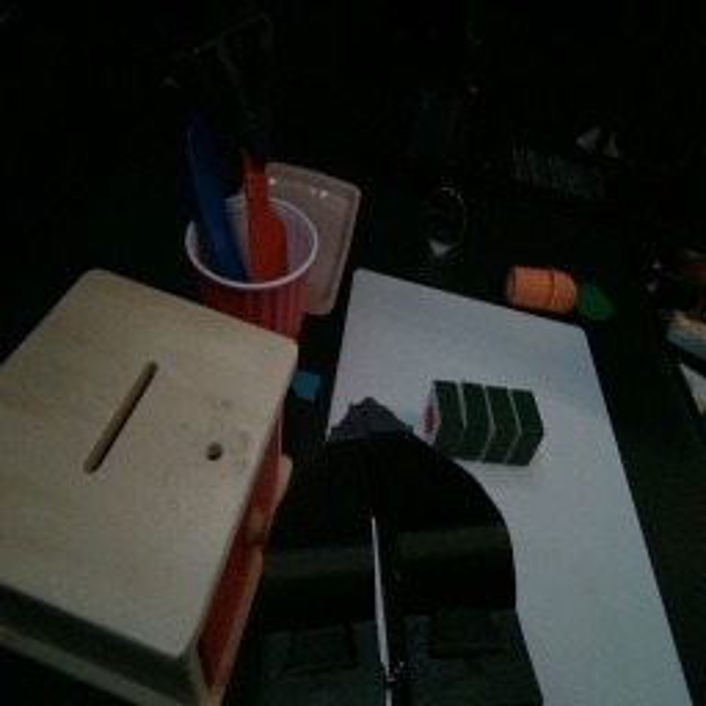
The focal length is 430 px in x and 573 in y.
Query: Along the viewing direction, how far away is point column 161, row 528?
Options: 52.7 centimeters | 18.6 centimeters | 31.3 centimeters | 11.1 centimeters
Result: 18.6 centimeters
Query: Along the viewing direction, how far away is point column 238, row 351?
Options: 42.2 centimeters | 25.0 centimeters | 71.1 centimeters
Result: 25.0 centimeters
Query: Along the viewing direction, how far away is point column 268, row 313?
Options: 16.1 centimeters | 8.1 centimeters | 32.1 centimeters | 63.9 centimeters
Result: 32.1 centimeters
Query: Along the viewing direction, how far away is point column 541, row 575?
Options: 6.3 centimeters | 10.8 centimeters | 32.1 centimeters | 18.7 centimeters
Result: 32.1 centimeters
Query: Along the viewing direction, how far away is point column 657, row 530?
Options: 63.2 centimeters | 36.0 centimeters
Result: 36.0 centimeters
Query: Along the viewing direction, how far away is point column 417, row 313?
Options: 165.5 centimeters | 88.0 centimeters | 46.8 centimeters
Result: 46.8 centimeters
